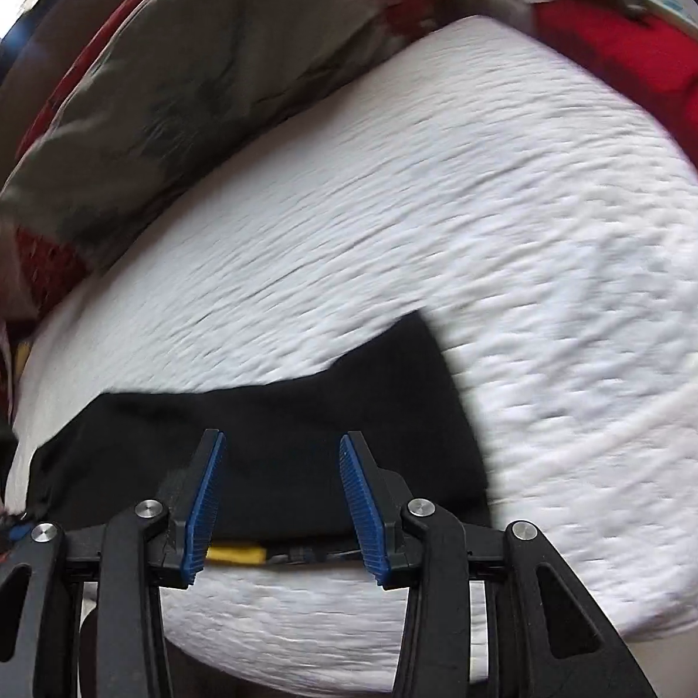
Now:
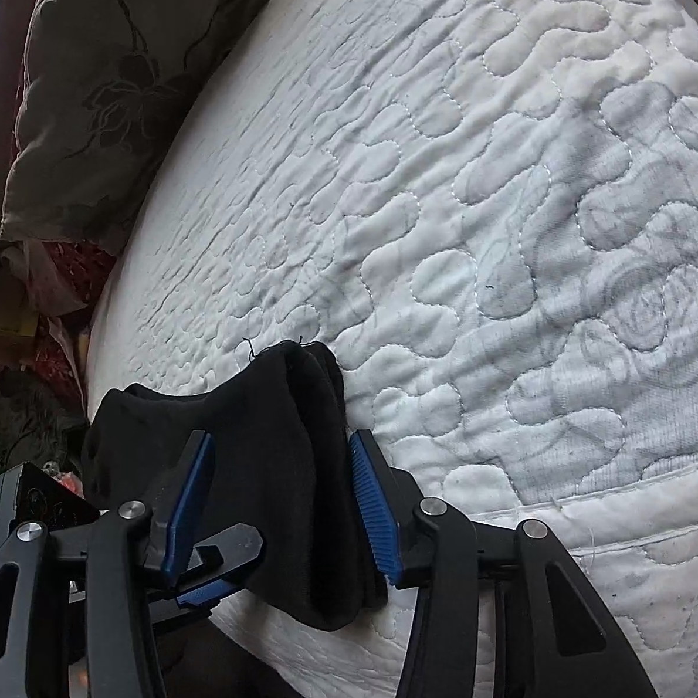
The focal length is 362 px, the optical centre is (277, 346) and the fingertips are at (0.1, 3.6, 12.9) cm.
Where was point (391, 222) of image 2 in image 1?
[493, 285]
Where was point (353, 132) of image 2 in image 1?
[463, 224]
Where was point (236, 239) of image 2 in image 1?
[327, 275]
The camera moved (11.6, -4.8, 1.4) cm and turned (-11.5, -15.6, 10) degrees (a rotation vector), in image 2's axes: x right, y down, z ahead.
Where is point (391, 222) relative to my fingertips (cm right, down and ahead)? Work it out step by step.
In image 1: (493, 285)
Lens distortion: too large to triangulate
Depth ≈ 11.3 cm
Right of the camera ≈ 3.8 cm
Down from the camera ≈ -4.2 cm
From the fingertips = (right, down, depth) − fingertips = (3.8, -4.2, 11.3) − (0.1, 3.6, 12.9) = (3.7, -7.8, -1.6) cm
Between the fingers? no
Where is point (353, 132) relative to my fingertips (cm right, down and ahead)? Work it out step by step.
In image 1: (463, 224)
Lens distortion: too large to triangulate
Depth ≈ 12.8 cm
Right of the camera ≈ 3.1 cm
Down from the camera ≈ -8.8 cm
From the fingertips = (right, down, depth) − fingertips = (3.1, -8.8, 12.8) − (0.1, 3.6, 12.9) = (3.0, -12.4, -0.1) cm
Between the fingers? no
